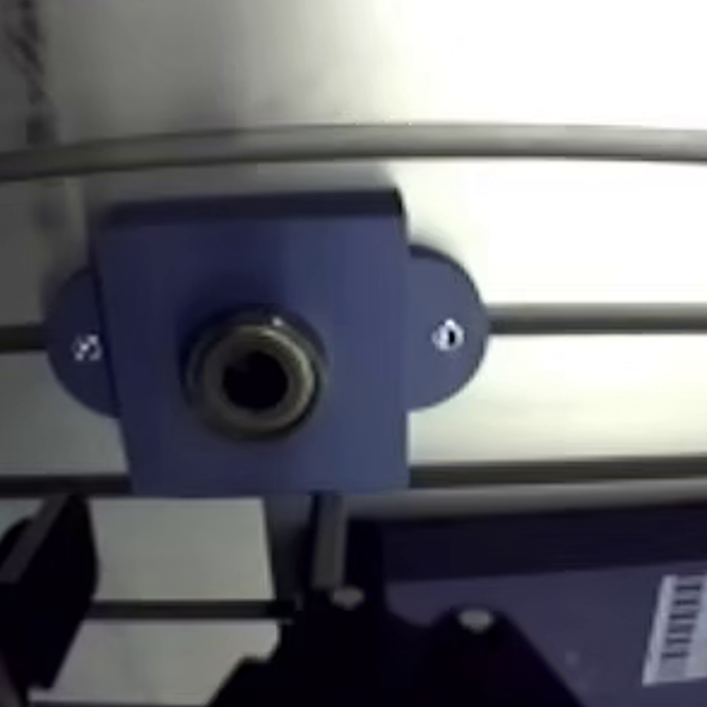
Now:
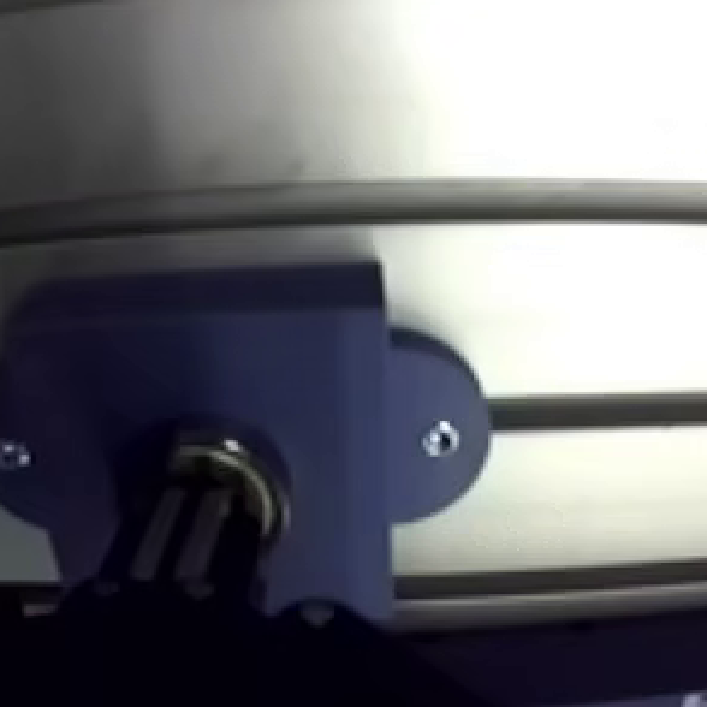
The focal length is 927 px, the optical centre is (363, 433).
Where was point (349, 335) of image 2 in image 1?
[377, 245]
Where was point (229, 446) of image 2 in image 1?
[276, 323]
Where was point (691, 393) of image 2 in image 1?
[657, 308]
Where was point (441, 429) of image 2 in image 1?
[448, 326]
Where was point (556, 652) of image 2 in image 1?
[547, 535]
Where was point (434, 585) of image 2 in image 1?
[443, 472]
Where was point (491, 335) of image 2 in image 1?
[489, 251]
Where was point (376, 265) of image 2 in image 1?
[396, 192]
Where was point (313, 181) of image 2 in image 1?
[348, 123]
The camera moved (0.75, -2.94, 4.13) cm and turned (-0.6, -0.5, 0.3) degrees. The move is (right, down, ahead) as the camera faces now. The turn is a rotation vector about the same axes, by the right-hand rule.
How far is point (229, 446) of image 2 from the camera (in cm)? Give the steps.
Match in image 1: (276, 323)
Lens distortion: small
Corrected for the turn = (276, 323) rotated by (0.6, 0.5, -0.3) degrees = (283, 314)
Shift in y = 314 - 446 = -132 px
Pixels from centre = 314 - 433 = -119 px
Depth = (focal length * move down - pixels from centre * move ahead) / shift = (927 * (-2.94) - (-119) * 4.13) / (-132) = (-2725.38 - (-491.47)) / (-132) = -2233.91 / (-132) = 16.9 cm
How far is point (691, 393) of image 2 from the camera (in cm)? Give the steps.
Match in image 1: (657, 308)
Lens distortion: too large to triangulate
Estimated depth: about 21.2 cm
